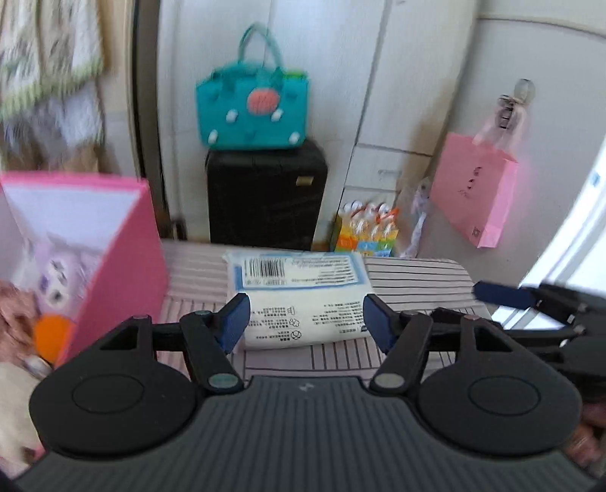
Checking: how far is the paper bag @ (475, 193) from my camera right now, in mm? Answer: Roughly 666 millimetres.
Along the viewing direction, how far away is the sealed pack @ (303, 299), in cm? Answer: Roughly 23.1 centimetres from the viewpoint.
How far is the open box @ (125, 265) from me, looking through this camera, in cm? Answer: The camera is 14.3 centimetres from the open box @ (125, 265).
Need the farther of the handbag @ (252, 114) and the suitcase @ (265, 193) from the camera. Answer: Probably the suitcase.
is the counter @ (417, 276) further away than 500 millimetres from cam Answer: No
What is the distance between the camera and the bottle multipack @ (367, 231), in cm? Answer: Close to 104.6 centimetres.
